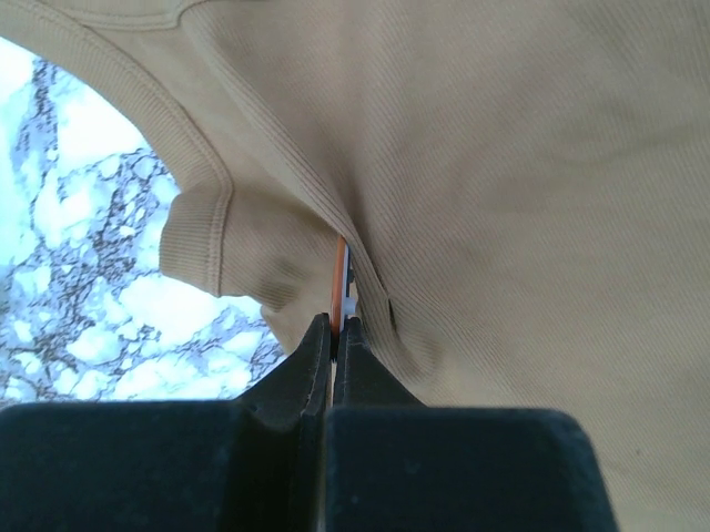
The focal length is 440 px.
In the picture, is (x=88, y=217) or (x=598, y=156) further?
(x=88, y=217)

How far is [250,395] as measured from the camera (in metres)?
0.082

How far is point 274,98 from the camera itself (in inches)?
5.64

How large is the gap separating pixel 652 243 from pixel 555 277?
1.39 inches

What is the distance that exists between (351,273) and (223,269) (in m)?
0.051

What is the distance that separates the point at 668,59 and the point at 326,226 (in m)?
0.123

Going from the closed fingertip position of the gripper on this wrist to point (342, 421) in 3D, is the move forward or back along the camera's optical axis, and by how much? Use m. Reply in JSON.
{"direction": "back", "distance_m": 0.116}

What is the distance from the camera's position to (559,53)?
5.34 inches

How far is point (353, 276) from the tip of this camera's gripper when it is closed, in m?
0.018

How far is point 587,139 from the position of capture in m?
0.146

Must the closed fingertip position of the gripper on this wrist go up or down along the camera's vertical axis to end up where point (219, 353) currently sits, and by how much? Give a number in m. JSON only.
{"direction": "down", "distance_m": 0.025}

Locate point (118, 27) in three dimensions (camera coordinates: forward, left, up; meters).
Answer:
(0.159, 0.089, 0.091)

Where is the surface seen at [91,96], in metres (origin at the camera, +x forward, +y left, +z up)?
(0.184, 0.114, 0.075)

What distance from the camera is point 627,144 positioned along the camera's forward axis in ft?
0.476

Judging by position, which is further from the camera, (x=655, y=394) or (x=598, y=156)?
(x=655, y=394)

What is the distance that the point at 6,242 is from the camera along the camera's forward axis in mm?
229

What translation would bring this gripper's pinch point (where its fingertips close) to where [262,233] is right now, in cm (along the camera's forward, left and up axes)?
(1.5, 3.0, 3.3)

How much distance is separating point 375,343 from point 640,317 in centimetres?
10.5

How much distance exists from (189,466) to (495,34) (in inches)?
5.89

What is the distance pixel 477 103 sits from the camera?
0.146 meters

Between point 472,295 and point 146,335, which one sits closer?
point 472,295

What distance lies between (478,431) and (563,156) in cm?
14.3

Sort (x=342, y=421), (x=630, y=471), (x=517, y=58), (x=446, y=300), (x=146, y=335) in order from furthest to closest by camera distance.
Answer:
(x=146, y=335) → (x=630, y=471) → (x=446, y=300) → (x=517, y=58) → (x=342, y=421)

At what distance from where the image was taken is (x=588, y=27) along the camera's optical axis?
0.132 m

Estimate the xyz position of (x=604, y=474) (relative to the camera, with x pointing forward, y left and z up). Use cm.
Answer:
(20.4, -11.7, -9.7)

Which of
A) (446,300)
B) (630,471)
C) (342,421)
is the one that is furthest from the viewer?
(630,471)

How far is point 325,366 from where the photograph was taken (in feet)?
0.327
